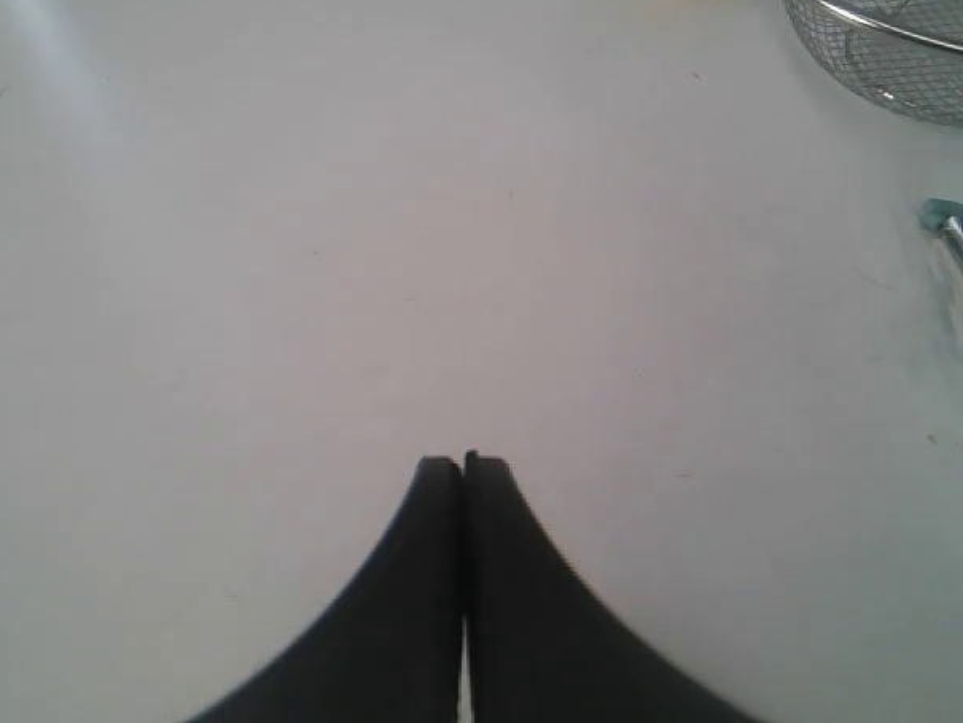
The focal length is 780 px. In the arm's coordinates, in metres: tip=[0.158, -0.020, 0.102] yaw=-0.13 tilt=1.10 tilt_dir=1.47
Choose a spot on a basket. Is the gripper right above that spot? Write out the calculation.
Basket: at (879, 21)
Where the gripper would land: (476, 715)
Error right in the picture ≈ 0.149 m
Error up in the picture ≈ 0.210 m
Picture right, in the arm's axes = (cos(yaw), sin(yaw)) = (cos(-0.13), sin(-0.13)) = (0.992, -0.130)
Picture up, in the arm's axes = (-sin(yaw), cos(yaw)) = (0.130, 0.992)
Move = error right * picture right + error up * picture up = 0.149 * (0.992, -0.130) + 0.210 * (0.130, 0.992) = (0.175, 0.189) m
Goal = tip + move = (0.158, -0.020) + (0.175, 0.189) = (0.333, 0.169) m
Length of the move = sqrt(0.175^2 + 0.189^2) = 0.258 m
Lined up (within 0.02 m)? 0.258 >= 0.02, so no
